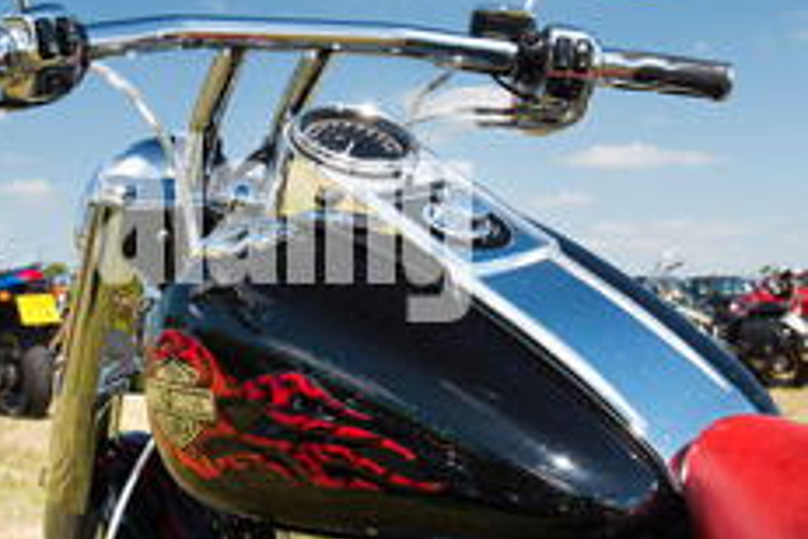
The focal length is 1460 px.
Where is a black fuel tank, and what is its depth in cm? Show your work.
Pixel: (428, 390)
Edges: (148, 369), (764, 404)
Size in the image = sqrt((764 - 148)^2 + (404 - 369)^2) = 617 px
Real size ≈ 47.0 cm
Distance from the camera = focal length * real size / size in the image = 1460 * 47.0 / 617 = 111.2 cm
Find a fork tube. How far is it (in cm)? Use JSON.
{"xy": [78, 449], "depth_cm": 167.6}
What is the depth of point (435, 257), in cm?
114.3
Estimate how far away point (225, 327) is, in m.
1.210
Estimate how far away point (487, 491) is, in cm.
106.1
